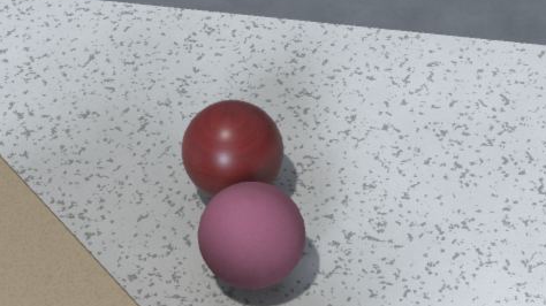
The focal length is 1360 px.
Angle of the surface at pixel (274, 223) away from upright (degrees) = 52
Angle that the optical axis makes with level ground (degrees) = 47
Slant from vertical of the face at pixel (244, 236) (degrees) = 50
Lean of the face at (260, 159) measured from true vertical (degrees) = 26
